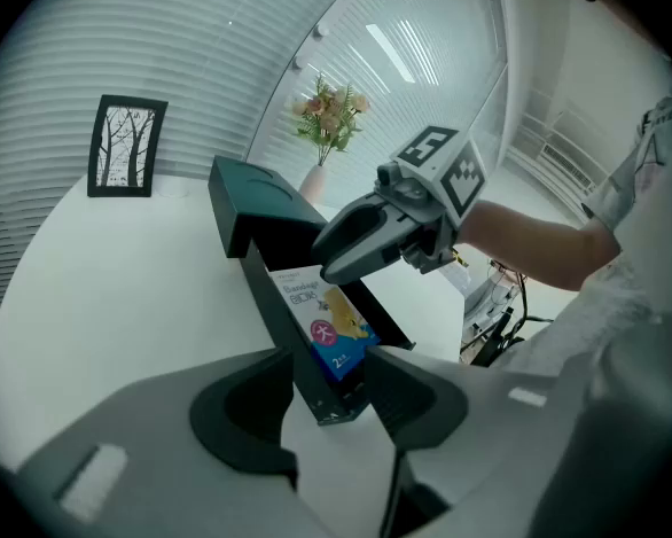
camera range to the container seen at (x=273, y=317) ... 15.3 centimetres
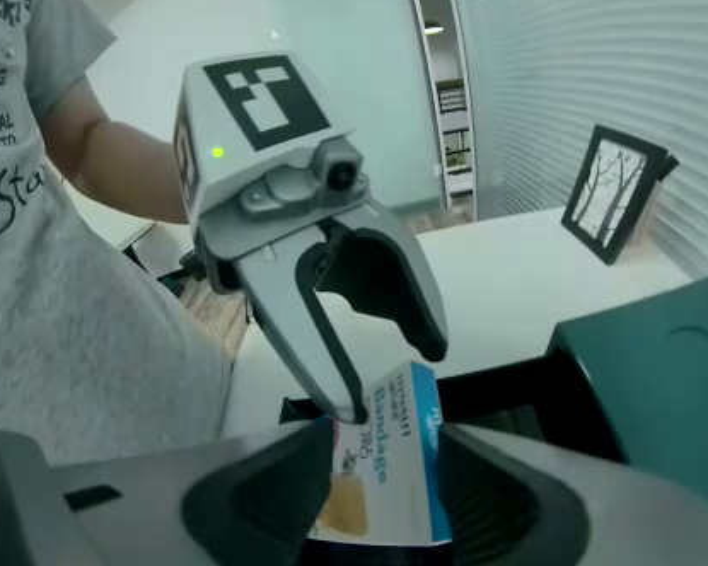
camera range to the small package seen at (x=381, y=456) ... 10.7 centimetres
